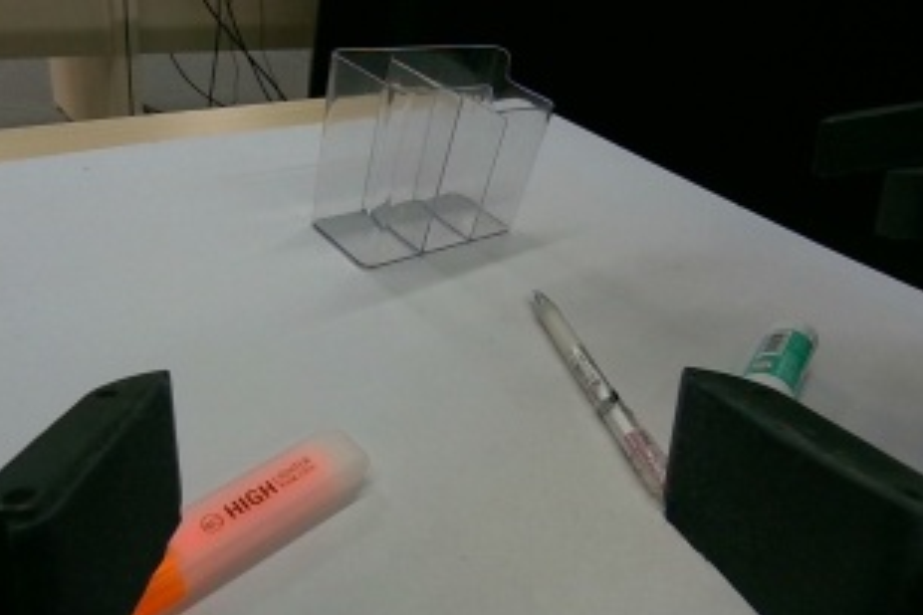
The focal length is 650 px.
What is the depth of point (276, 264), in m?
0.360
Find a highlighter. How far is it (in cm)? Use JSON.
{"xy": [291, 491], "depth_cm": 22.7}
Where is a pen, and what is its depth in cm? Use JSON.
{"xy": [640, 446], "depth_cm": 28.9}
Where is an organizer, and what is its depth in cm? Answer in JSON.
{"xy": [431, 135], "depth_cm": 34.4}
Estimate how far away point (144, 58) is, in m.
2.247
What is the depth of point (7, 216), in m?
0.351
